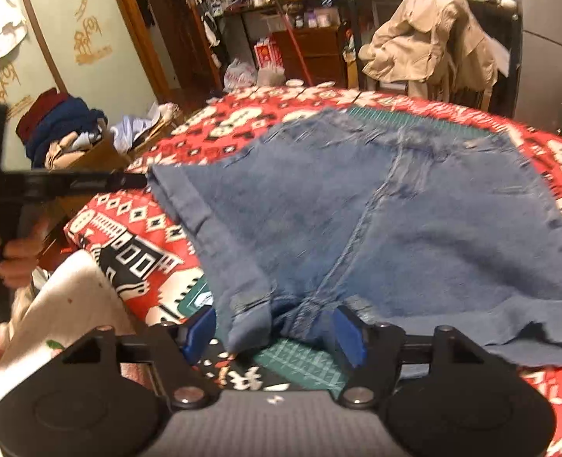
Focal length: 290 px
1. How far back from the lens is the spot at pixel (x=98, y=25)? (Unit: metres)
1.189 m.
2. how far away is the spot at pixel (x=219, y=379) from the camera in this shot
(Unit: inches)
8.2 in.
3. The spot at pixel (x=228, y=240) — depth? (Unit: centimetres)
29.8 cm.
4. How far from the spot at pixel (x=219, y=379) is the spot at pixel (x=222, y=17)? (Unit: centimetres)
278.5 cm.
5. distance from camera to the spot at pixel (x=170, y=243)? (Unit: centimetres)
32.8 cm.
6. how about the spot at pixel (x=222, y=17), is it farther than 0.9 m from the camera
Yes.
